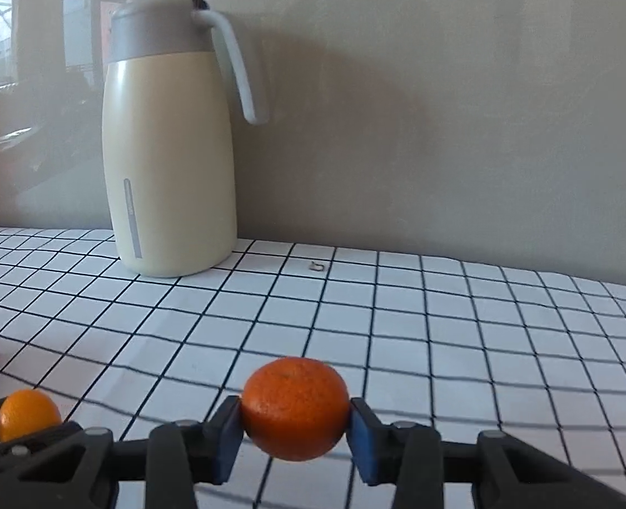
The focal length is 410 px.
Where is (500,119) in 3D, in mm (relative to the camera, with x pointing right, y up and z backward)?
(201, 150, -401)

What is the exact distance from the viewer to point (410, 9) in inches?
14.67

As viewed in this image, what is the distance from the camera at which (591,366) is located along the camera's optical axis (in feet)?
0.951

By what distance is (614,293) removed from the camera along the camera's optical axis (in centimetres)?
40.1

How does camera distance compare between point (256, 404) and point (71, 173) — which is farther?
point (71, 173)

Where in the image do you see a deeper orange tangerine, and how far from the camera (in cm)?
(295, 408), 12.2 cm

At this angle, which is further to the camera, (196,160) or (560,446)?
(196,160)

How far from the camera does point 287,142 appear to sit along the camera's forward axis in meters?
0.455

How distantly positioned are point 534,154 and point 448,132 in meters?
0.102

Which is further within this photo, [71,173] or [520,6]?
[71,173]

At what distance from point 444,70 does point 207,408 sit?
0.388 meters

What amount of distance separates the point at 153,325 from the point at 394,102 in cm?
32.5

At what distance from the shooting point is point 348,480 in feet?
0.672

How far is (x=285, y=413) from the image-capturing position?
121 millimetres

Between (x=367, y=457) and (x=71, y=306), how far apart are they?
36.0cm

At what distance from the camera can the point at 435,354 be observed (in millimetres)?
307

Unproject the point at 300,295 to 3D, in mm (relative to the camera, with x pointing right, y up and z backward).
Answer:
(-12, -37, -381)

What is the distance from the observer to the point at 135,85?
0.327m
